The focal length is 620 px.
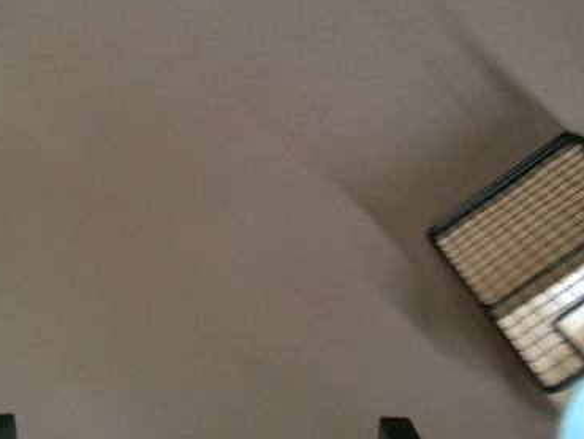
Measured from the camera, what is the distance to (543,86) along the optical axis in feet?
1.839

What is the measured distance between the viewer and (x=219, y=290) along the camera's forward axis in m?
0.607

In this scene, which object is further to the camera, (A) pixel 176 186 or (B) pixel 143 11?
(A) pixel 176 186

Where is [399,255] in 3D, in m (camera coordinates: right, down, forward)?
(0.103, 0.035, 0.607)

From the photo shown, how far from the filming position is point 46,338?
2.014 feet

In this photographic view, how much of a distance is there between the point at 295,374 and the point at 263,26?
1.151ft

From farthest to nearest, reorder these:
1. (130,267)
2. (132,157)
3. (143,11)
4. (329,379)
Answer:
(329,379), (130,267), (132,157), (143,11)

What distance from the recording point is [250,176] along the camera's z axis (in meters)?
0.570

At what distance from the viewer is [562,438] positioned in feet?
1.558

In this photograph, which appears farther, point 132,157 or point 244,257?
point 244,257

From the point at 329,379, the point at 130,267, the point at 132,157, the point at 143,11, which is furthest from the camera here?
the point at 329,379

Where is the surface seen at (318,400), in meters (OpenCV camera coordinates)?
(0.028, 0.192, 0.659)

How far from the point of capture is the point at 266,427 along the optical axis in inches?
26.29

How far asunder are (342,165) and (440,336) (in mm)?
211

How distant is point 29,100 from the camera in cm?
53.1

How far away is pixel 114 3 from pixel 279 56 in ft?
0.484

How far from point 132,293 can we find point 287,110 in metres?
0.237

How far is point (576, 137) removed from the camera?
56.1 cm

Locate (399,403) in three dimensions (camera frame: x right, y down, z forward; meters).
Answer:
(0.113, 0.196, 0.666)

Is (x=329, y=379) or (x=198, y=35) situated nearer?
(x=198, y=35)

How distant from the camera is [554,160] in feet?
1.857

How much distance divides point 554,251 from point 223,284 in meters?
0.297

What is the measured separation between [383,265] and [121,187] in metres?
0.264
